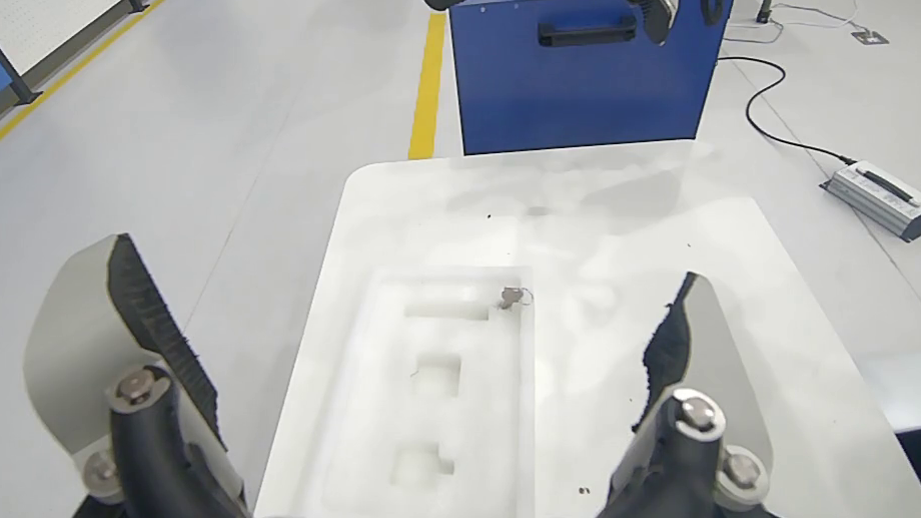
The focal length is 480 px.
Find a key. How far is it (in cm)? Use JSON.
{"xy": [509, 302], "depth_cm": 54.7}
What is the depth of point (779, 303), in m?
0.53
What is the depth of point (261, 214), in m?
1.75
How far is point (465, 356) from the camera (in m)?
0.51
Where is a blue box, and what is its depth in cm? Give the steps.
Position in the image: (581, 80)
Edge pixels: (454, 60), (721, 40)
Apparent span = √((721 - 454)² + (60 - 40)²) = 268 px
Actual span ≈ 40.2 cm
Distance = focal length × actual span / apparent span = 480 × 40.2 / 268 = 72.0 cm
